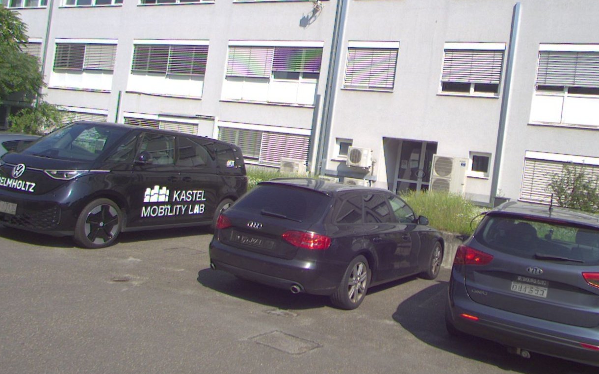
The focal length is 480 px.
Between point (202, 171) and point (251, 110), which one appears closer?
point (202, 171)

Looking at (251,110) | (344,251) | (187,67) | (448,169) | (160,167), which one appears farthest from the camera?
(187,67)

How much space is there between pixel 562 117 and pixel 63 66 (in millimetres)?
23265

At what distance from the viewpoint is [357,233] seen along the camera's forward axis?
567 cm

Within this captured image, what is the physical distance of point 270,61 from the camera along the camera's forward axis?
18.4m

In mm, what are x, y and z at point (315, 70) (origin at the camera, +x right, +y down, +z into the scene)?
(711, -4643, 20077)

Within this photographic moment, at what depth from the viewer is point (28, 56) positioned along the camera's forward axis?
2235 cm

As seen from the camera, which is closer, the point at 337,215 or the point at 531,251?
the point at 531,251

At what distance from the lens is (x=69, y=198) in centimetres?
721

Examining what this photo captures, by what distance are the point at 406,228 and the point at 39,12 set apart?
2504 centimetres

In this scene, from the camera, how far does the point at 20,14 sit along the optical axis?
923 inches

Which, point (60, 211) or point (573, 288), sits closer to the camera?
point (573, 288)

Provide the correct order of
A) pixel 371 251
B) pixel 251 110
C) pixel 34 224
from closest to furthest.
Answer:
pixel 371 251
pixel 34 224
pixel 251 110

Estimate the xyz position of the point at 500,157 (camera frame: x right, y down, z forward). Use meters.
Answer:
(5.98, -0.85, 13.75)

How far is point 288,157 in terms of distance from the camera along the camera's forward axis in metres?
17.8

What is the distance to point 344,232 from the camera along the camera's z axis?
17.9ft

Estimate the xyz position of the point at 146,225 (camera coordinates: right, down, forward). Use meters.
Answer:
(-2.47, 0.61, 8.37)

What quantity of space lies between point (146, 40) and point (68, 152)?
15.2 meters

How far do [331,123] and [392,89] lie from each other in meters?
2.39

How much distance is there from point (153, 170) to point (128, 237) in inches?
51.9

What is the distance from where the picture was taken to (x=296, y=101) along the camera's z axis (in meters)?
17.9

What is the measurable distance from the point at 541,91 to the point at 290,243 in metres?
11.4

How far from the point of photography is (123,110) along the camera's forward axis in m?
22.2
